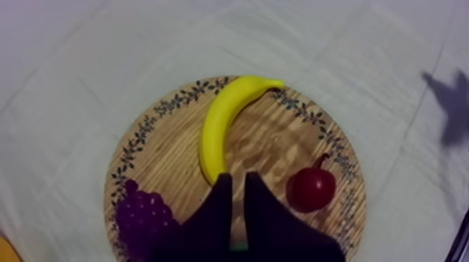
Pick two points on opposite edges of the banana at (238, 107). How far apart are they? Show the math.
Real size ~ 13.1 cm
Edge pixels: (201, 164), (260, 76)
Size in pixels = sqrt((260 - 201)**2 + (164 - 76)**2) = 106 px
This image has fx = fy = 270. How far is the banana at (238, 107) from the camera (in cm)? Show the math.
Distance from the camera = focal length * real size / size in pixels = 270 * 13.1 / 106 = 33.4 cm
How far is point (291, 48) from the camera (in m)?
0.392
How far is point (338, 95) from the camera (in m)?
0.356
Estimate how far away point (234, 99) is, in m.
0.324
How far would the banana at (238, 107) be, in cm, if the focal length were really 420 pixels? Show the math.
Distance from the camera = focal length * real size / size in pixels = 420 * 13.1 / 106 = 51.9 cm
